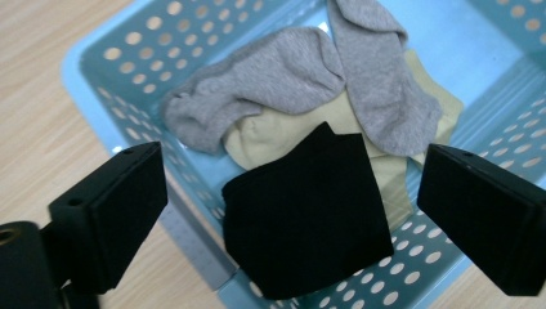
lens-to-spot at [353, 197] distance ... 185 millimeters
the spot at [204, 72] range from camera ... 223 millimeters
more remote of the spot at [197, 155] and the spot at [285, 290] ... The spot at [197, 155]
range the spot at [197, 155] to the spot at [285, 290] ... 121 millimeters
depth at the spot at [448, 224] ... 83 millimeters
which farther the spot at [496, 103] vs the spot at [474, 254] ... The spot at [496, 103]
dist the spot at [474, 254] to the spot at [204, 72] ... 207 millimeters
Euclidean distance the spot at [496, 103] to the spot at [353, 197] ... 152 millimeters
